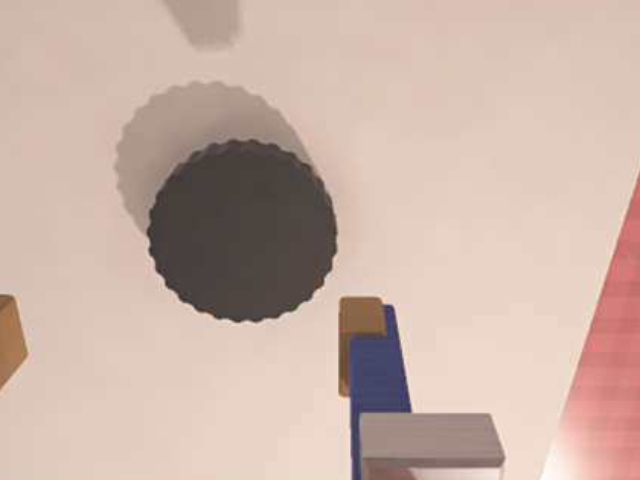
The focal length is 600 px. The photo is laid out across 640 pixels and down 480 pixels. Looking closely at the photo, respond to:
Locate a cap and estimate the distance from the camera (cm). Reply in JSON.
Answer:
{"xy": [243, 232], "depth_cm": 17.0}

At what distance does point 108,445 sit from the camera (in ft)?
0.702

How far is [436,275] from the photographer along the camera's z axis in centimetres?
19.0

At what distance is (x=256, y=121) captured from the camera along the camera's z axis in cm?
16.9

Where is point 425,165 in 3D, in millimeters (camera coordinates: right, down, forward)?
(31, -22, 175)

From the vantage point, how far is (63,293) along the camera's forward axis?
18.9cm

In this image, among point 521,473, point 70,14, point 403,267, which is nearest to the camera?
point 70,14

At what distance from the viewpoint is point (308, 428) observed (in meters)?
0.213

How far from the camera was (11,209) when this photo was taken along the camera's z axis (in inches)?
6.99

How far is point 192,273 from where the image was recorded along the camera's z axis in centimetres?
17.5

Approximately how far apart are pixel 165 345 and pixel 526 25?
14.6cm

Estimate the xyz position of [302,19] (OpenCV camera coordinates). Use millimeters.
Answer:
(-5, -59, 158)

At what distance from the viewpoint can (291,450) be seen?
0.713 ft

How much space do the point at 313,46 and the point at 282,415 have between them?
0.124 metres

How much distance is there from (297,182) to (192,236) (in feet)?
0.111

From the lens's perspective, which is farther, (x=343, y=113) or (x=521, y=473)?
(x=521, y=473)

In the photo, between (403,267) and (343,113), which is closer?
(343,113)
